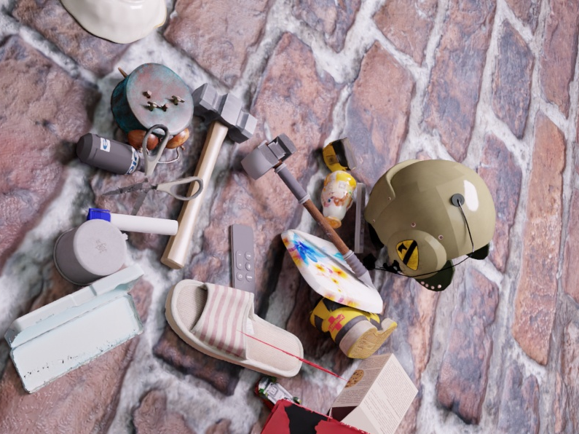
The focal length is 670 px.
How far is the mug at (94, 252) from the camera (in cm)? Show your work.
Edge pixels: (53, 252), (126, 252)
Real span across the view ≈ 10.3 cm
Span in the image = 126 - 53 = 73 px
Distance = focal length × real span / span in the image = 670 × 10.3 / 73 = 94.5 cm
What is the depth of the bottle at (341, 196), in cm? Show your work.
Edge pixels: (344, 170), (332, 227)
Real span across the view ≈ 11.1 cm
Span in the image = √((344 - 332)² + (227 - 170)²) = 58 px
Distance = focal length × real span / span in the image = 670 × 11.1 / 58 = 128.2 cm
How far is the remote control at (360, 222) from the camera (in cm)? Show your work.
Edge pixels: (361, 182), (359, 253)
Real span across the view ≈ 13.9 cm
Span in the image = √((361 - 359)² + (253 - 182)²) = 71 px
Distance = focal length × real span / span in the image = 670 × 13.9 / 71 = 131.2 cm
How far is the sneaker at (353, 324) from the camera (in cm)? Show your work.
Edge pixels: (310, 313), (388, 337)
Real span across the view ≈ 15.0 cm
Span in the image = √((388 - 310)² + (337 - 313)²) = 82 px
Distance = focal length × real span / span in the image = 670 × 15.0 / 82 = 122.6 cm
